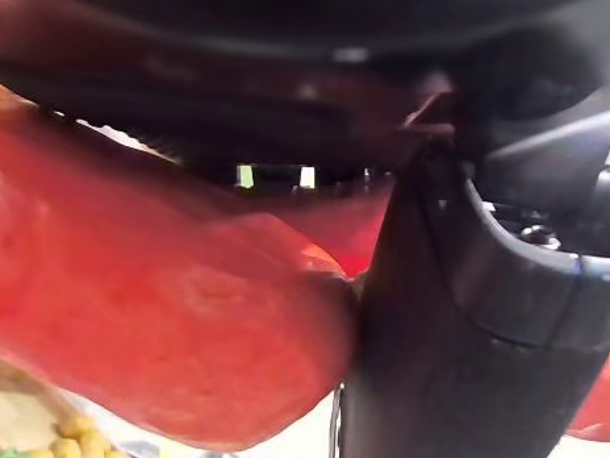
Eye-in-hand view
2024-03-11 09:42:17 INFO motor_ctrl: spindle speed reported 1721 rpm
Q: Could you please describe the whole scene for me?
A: This is a close-up view dominated by smooth, rounded red shapes and dark black hardware, which appears to be part of the gripper. The black parts run along the top and down the right side, and some small yellowish lumps are visible in the lower left corner against a pale background.
Q: I need to know which of the surface at 526,334 and the surface at 237,158 is farther from the camera. Answer in JSON.
A: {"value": "surface at 237,158"}
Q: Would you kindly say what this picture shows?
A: It shows a blurry close-up of a large, rounded red object beside black mechanical parts, with a bright background behind them.
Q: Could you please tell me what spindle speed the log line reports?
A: The log line reports a spindle speed of 1721 rpm.
Q: Based on this photo, what's the distance between the surface at 266,313 and the point at 112,292? Answer in inches. Answer in JSON.
A: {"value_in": 1.0}
Q: From where this photo was taken, how far away is the surface at 266,313? Answer in inches. Answer in JSON.
A: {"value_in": 2.5}
